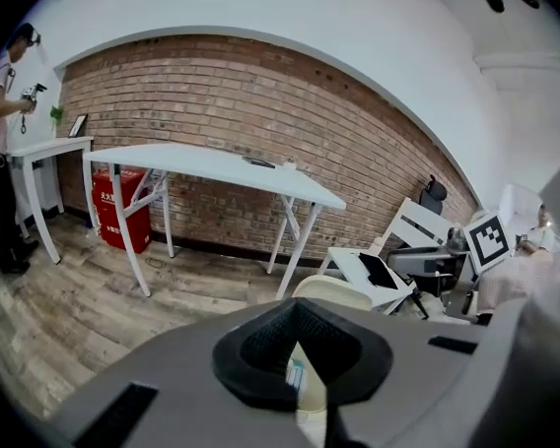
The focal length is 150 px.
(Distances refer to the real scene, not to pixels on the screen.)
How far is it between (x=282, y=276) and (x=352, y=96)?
4.362 ft

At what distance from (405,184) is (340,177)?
65.3 cm

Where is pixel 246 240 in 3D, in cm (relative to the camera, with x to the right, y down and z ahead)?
(-24.6, 12.5, 109.5)

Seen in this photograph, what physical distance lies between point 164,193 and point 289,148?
76.3cm

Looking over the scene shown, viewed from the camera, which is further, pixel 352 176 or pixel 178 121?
pixel 352 176

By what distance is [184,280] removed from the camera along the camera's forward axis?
0.825 m

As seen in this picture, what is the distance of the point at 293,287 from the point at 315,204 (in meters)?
0.765

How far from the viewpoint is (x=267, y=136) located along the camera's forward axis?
0.782 metres

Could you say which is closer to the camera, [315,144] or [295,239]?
[295,239]

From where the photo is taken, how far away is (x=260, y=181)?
1.107 feet

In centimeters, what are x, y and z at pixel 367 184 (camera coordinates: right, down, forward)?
(63.9, -29.3, 96.6)

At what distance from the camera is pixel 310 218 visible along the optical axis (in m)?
0.506

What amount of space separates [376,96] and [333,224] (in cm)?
96.6

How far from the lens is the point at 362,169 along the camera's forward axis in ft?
2.994

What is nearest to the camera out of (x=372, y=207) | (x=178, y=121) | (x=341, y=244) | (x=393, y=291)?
(x=393, y=291)

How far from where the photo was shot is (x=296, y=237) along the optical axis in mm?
602

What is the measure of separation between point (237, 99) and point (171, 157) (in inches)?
22.72

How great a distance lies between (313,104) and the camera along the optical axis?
0.709 metres

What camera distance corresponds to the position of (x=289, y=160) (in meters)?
0.683

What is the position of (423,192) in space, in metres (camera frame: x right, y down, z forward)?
(1.138, -0.253, 0.868)

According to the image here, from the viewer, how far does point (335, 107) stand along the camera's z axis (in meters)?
0.719

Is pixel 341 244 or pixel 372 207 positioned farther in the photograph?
pixel 341 244

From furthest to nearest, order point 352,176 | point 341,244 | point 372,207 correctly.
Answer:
point 341,244, point 372,207, point 352,176
